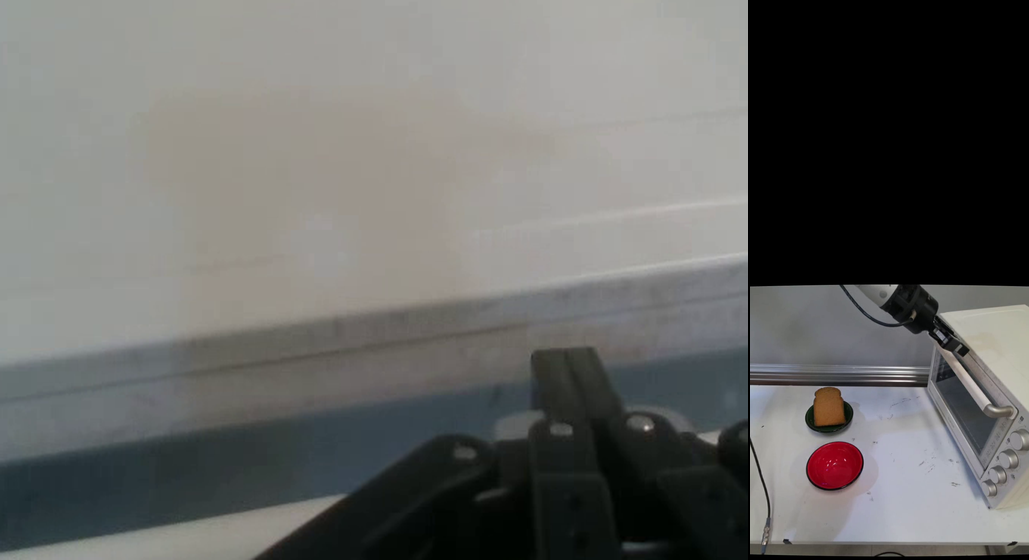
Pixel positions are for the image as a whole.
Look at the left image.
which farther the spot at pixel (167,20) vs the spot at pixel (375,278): The spot at pixel (167,20).
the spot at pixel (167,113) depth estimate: 0.263 metres.
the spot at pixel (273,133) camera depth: 0.259 metres.
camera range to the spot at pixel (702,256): 0.237 metres.
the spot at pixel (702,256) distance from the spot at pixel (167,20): 0.178 metres.
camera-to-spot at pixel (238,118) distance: 0.262 metres.
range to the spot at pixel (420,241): 0.238 metres.
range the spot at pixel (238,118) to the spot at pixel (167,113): 0.020 metres.
